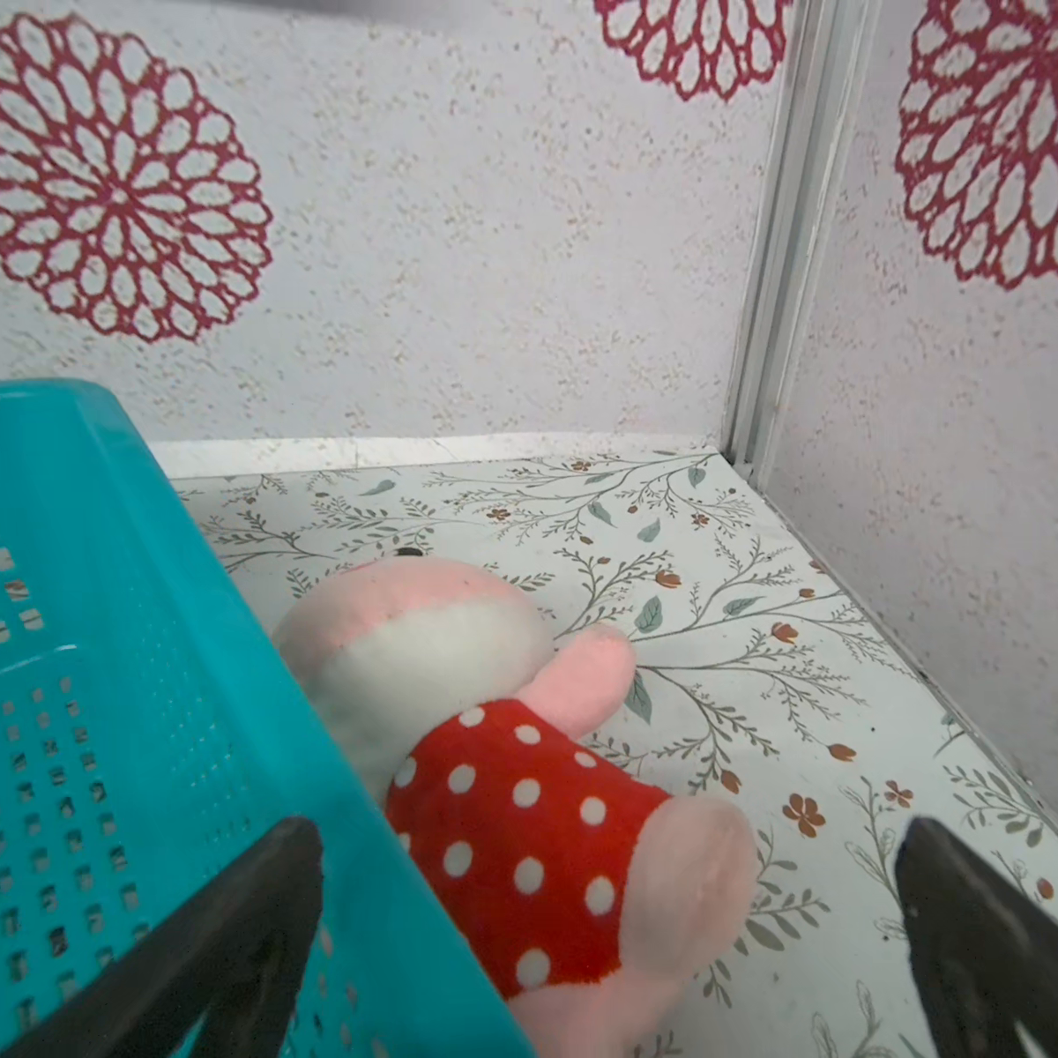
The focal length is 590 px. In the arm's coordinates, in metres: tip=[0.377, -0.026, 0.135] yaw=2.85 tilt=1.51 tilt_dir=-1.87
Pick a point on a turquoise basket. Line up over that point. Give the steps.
Turquoise basket: at (45, 729)
Where the gripper would land: below the image
Error right in the image: about -0.215 m
Error up in the image: about 0.108 m
Image right, in the arm's axes = (cos(yaw), sin(yaw)) = (cos(2.85), sin(2.85)) = (-0.958, 0.287)
Image up, in the arm's axes = (-sin(yaw), cos(yaw)) = (-0.287, -0.958)
Move = error right * image right + error up * image up = -0.215 * (-0.958, 0.287) + 0.108 * (-0.287, -0.958) = (0.175, -0.165) m
Goal = tip + move = (0.377, -0.026) + (0.175, -0.165) = (0.552, -0.191) m
Distance to move = sqrt(0.175^2 + (-0.165)^2) = 0.241 m
Lined up before moving (within 0.02 m)? 0.241 >= 0.02, so no
